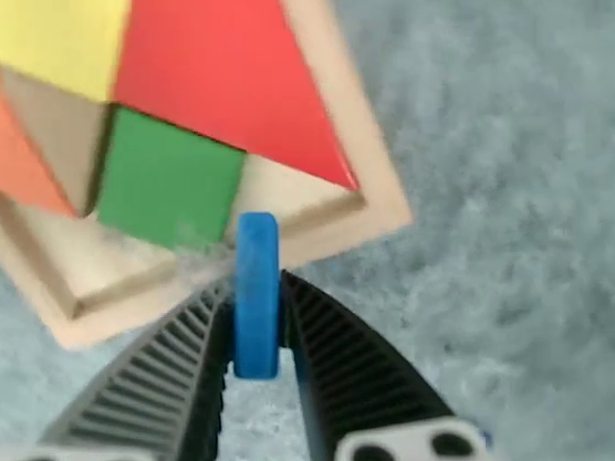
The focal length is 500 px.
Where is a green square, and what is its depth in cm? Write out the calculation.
Pixel: (168, 180)
Edges: (104, 163), (231, 204)
Apparent size = sqrt((231 - 104)^2 + (204 - 163)^2) = 133 px
True size: about 3.7 cm
Depth = focal length * true size / apparent size = 500 * 3.7 / 133 = 13.9 cm
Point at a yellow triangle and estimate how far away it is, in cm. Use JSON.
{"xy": [47, 16], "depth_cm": 12.6}
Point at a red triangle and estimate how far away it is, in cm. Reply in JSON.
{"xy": [223, 59], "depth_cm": 12.4}
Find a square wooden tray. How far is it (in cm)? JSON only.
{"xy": [372, 170], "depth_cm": 13.1}
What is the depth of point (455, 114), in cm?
13.2
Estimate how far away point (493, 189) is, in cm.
13.8
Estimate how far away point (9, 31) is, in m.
0.130
